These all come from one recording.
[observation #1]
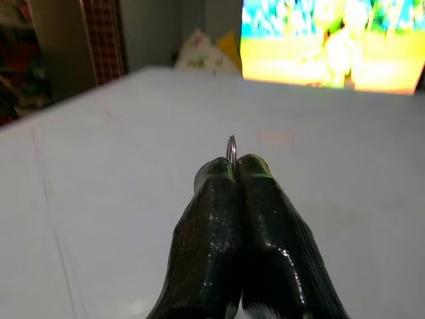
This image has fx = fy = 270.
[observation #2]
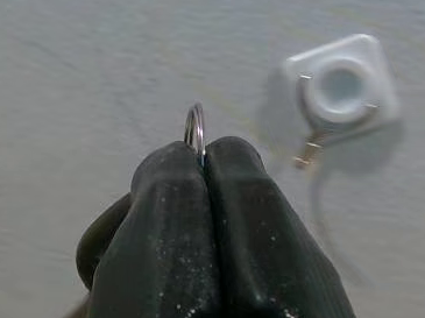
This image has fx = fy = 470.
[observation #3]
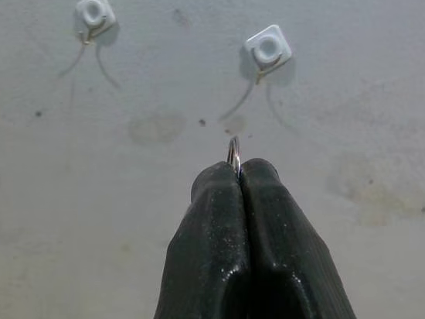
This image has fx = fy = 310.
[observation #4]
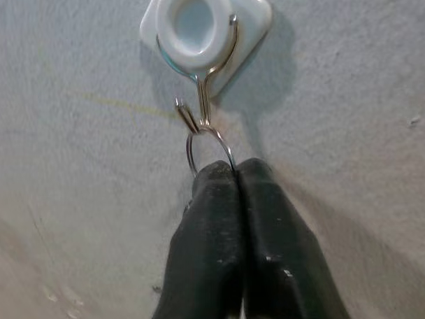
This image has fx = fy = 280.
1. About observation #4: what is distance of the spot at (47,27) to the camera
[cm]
around 14.0 centimetres
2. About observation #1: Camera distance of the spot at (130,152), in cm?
around 34.6 centimetres
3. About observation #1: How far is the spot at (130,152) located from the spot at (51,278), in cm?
around 18.9 centimetres
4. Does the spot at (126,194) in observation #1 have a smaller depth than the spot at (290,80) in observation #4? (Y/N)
N
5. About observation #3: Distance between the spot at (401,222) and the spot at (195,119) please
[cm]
around 27.6 centimetres
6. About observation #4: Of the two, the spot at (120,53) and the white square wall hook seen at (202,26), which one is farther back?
the spot at (120,53)
